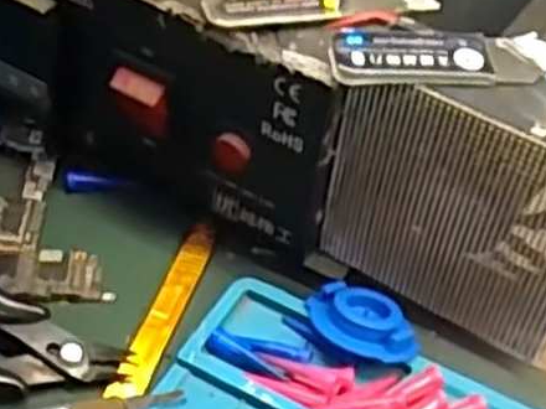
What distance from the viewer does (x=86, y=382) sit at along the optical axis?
0.288 m

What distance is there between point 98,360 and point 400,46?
13.1cm

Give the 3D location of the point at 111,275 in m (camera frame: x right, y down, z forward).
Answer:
(-0.054, 0.024, 0.318)

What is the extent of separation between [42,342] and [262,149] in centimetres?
9.0

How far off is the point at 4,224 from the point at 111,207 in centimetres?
3.7

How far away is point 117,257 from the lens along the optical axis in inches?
12.74

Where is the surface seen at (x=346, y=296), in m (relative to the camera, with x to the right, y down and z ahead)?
(0.023, 0.029, 0.302)

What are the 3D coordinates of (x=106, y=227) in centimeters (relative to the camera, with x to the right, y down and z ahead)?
(-5.9, 0.8, 33.4)

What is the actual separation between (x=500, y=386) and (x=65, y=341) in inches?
5.37

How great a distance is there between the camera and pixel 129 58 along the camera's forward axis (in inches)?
11.73

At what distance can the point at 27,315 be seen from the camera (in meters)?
0.298

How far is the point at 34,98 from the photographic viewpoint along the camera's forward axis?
13.15 inches

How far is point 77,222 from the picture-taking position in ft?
1.096

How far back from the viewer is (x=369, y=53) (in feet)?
0.844

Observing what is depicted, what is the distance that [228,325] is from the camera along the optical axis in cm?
30.3

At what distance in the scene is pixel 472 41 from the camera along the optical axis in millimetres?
267

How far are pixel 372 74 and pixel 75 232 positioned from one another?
129mm

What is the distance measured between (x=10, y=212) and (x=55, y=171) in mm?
24
